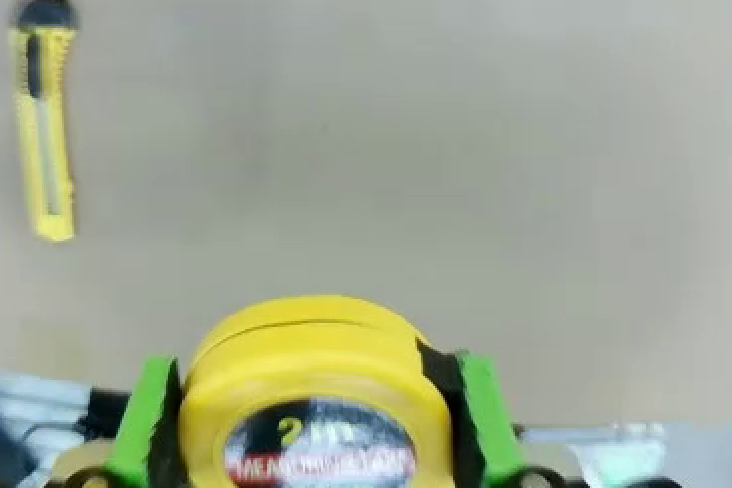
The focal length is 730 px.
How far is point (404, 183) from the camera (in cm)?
41.2
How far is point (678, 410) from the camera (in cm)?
45.1
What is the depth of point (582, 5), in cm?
37.7
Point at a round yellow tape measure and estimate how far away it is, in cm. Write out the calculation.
Location: (315, 424)
Edges: (182, 428), (446, 407)
Size in pixels = sqrt((446 - 182)**2 + (428 - 407)**2) = 265 px
Real size ~ 4.7 cm
Depth = focal length * real size / size in pixels = 730 * 4.7 / 265 = 12.9 cm
